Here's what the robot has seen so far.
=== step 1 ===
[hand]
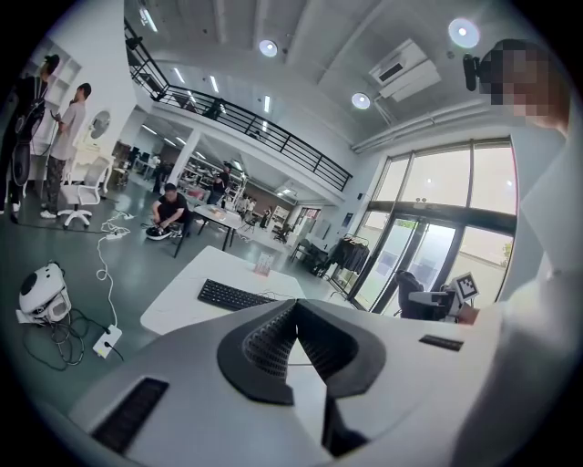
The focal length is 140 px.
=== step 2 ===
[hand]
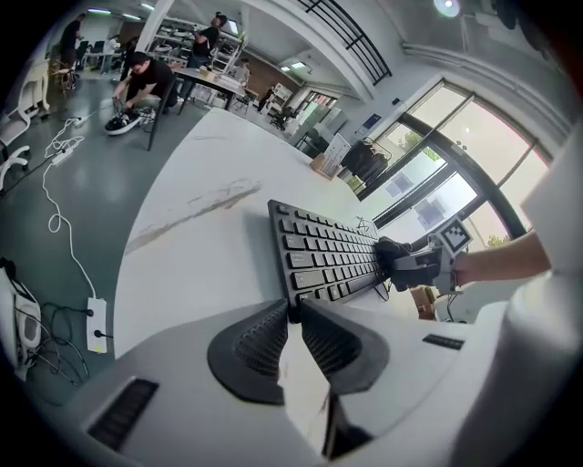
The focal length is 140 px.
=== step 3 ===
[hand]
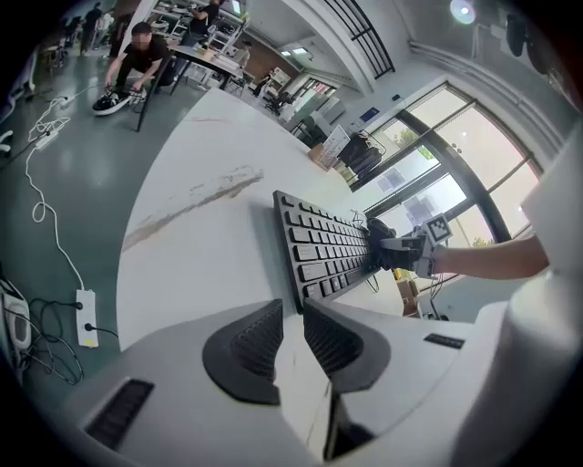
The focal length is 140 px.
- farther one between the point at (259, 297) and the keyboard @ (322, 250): keyboard @ (322, 250)
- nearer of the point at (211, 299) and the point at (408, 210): point at (211, 299)
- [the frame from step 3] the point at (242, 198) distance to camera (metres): 0.14
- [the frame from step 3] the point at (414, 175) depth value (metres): 2.12
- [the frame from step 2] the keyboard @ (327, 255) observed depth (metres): 0.16
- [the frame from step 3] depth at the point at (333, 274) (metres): 0.15
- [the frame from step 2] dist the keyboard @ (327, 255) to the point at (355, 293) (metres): 0.07
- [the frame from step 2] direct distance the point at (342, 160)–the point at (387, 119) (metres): 1.60
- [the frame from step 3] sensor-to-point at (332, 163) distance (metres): 0.47
